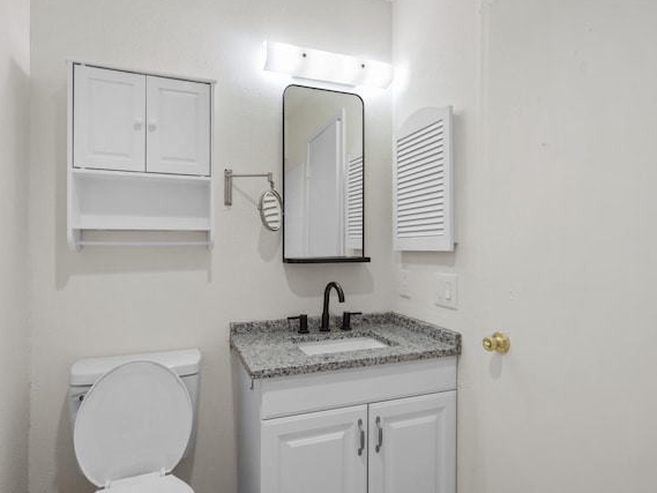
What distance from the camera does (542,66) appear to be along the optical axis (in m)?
1.25

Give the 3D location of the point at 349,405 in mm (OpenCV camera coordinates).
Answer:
(77, 592, 1460)

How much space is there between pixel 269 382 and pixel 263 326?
526 millimetres

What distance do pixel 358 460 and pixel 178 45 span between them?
6.12ft

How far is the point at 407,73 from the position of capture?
201 cm

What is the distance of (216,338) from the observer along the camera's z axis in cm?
179

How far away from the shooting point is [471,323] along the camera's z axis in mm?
1568

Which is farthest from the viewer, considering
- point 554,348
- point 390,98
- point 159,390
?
point 390,98

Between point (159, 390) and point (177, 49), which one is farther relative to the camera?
point (177, 49)

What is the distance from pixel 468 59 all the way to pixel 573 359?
3.86 feet

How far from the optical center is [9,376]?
135cm

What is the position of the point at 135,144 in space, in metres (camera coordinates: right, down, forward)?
(-0.75, -0.40, 1.55)

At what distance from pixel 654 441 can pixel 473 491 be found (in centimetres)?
78

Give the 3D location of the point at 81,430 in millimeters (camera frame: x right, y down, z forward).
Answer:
(-850, 632, 1344)

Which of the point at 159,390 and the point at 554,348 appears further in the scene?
the point at 159,390

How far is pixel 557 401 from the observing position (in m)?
1.19

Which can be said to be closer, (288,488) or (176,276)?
(288,488)

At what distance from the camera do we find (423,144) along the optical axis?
1.78 metres

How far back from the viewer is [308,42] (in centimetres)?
198

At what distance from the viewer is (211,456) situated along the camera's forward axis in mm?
1778

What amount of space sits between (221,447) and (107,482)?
533 mm

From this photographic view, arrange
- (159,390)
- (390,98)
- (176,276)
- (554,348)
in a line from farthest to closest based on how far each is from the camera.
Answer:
(390,98) → (176,276) → (159,390) → (554,348)

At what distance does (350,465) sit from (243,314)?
2.61 feet
